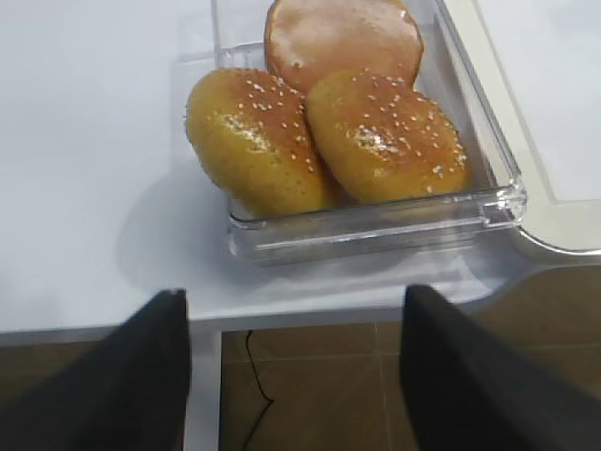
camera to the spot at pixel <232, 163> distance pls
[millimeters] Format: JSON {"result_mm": 246}
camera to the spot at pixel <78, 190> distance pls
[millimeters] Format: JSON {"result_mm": 325}
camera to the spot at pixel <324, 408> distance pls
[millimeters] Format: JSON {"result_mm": 1038}
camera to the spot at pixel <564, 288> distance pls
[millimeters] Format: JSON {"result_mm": 1132}
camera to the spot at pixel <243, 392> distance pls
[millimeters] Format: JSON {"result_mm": 1061}
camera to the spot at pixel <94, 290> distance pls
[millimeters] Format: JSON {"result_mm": 291}
